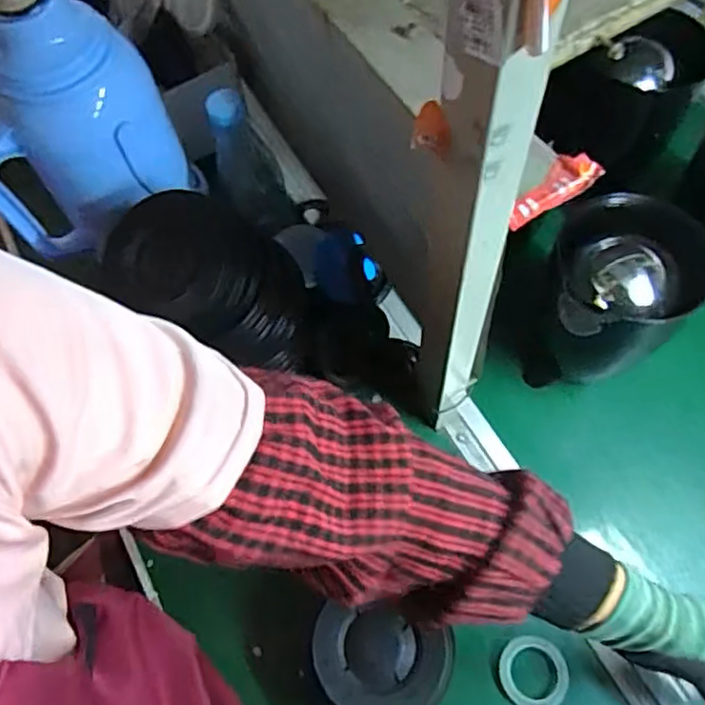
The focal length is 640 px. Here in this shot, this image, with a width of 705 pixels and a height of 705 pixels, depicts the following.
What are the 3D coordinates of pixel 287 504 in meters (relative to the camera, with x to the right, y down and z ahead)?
(-0.033, 0.076, 0.321)

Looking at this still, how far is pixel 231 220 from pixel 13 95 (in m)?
0.182

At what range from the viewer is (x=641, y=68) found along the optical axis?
0.636m

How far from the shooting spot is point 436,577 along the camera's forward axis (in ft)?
1.286

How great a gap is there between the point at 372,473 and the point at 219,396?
0.350 feet

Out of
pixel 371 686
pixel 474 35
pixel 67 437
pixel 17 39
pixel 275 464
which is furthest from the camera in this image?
pixel 371 686

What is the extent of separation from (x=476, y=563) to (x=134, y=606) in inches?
12.36

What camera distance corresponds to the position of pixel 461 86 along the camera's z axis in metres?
0.293

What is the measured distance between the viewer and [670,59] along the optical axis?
626 mm

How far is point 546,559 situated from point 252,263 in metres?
0.342

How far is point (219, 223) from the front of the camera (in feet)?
1.768

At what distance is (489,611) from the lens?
1.270ft

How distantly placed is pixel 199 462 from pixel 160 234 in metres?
0.309

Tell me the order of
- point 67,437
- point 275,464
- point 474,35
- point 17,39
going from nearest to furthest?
point 67,437, point 474,35, point 275,464, point 17,39

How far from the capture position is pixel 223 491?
0.971ft

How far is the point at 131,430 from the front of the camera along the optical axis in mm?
259

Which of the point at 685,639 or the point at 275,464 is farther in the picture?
the point at 685,639

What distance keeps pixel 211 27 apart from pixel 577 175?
54.0 cm

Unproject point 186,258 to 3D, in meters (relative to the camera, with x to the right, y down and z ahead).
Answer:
(-0.144, -0.081, 0.553)

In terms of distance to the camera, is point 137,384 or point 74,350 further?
point 137,384

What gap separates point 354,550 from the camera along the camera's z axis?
342 mm

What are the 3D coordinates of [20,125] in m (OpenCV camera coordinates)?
(-0.258, -0.177, 0.498)
